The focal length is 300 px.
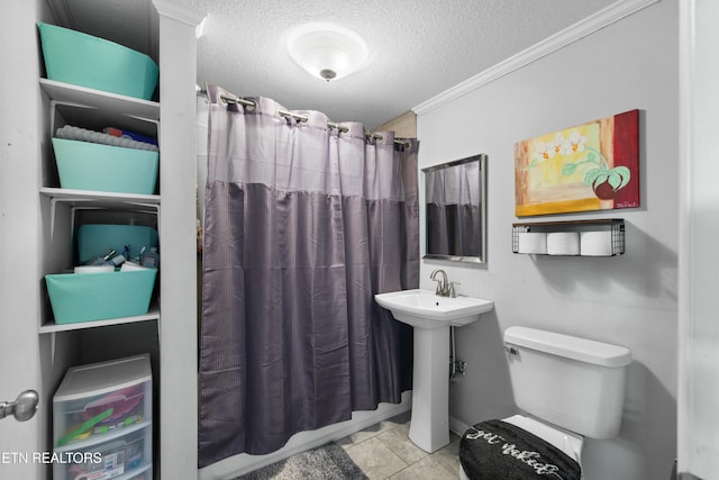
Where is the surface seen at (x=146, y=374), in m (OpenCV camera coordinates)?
(-0.97, 0.62, 1.36)

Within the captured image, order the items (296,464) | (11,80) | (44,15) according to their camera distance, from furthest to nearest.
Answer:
(296,464) → (44,15) → (11,80)

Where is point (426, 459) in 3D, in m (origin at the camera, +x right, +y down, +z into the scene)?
(0.40, 1.32, 1.79)

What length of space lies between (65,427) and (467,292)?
6.97ft

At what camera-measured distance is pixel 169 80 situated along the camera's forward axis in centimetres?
134

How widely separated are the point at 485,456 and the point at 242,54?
90.1 inches

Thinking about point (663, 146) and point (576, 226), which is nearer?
point (663, 146)

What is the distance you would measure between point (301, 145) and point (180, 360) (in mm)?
1356

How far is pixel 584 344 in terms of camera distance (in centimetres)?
136

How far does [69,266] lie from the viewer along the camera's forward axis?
4.87ft

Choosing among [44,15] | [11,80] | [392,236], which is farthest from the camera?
[392,236]

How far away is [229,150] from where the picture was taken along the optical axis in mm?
1682

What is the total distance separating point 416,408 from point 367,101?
86.1 inches

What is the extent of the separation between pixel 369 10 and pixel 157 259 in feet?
5.05

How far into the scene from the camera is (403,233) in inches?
93.5

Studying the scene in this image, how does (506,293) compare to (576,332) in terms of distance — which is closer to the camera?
(576,332)

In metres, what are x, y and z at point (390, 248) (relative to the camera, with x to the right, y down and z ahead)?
(0.23, 0.07, 2.27)

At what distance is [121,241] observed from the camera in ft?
5.16

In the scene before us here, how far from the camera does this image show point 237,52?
1670 millimetres

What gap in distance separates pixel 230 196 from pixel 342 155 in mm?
808

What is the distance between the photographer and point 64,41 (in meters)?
1.15

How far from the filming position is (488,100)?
6.22ft
